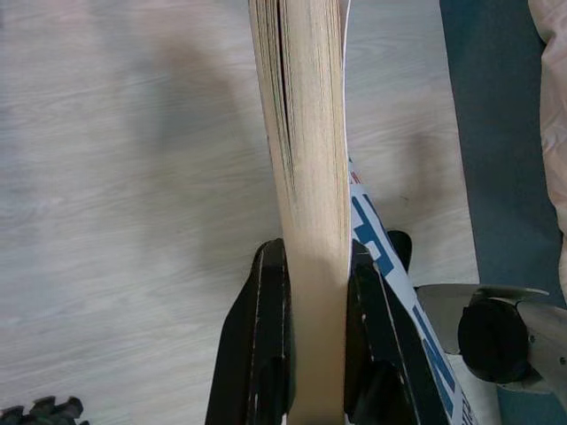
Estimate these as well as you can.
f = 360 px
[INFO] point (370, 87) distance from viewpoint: 679 mm
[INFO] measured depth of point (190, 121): 631 mm
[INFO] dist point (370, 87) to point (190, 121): 339 mm
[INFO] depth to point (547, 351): 331 mm
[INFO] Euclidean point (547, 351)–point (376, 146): 435 mm
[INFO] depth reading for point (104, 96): 615 mm
